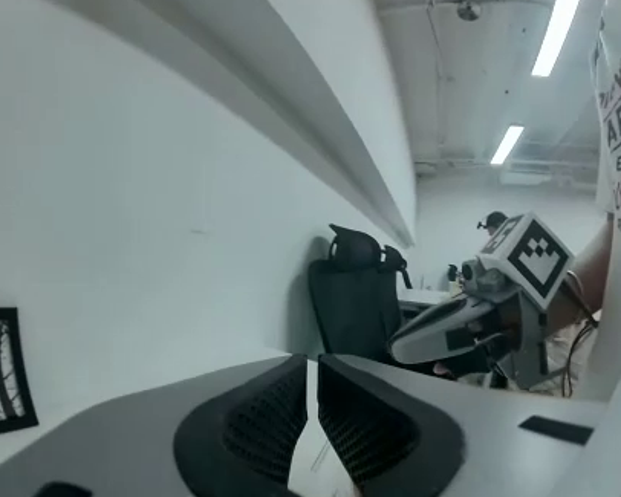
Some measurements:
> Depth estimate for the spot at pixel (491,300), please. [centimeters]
18.2 cm or so.
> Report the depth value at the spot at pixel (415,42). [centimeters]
Somewhere near 163.4 cm.
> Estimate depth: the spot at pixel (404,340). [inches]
It's about 8.4 in away.
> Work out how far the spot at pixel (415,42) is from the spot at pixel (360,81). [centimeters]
Roughly 170.5 cm in a straight line.
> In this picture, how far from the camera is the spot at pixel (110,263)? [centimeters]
Looks like 28.6 cm.
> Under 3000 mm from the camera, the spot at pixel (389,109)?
yep
